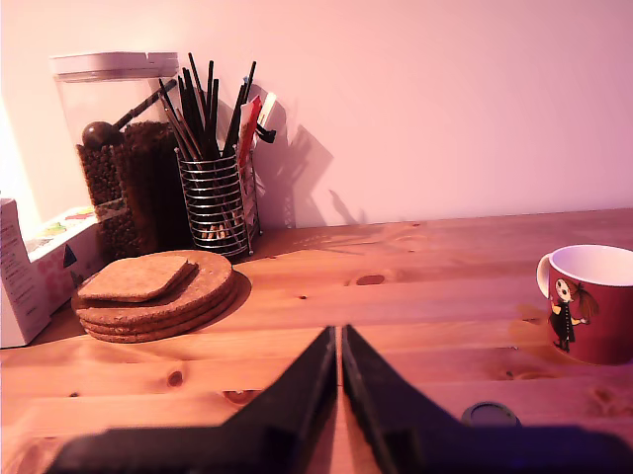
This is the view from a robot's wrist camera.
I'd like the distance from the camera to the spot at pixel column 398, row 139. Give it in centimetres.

around 70cm

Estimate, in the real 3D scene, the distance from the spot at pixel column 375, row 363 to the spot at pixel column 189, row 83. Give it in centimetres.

around 55cm

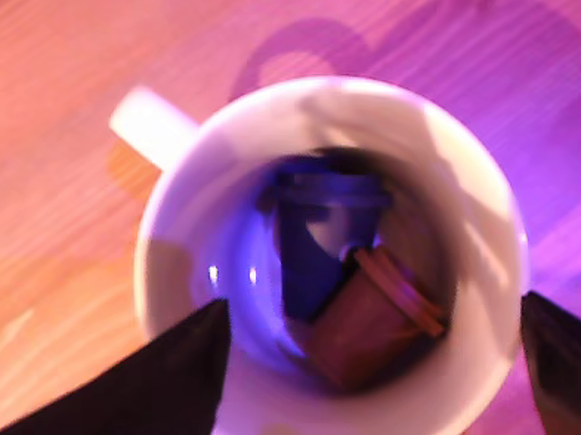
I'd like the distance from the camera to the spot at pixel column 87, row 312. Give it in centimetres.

around 22cm

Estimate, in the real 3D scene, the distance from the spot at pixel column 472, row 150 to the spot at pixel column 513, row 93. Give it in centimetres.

around 9cm

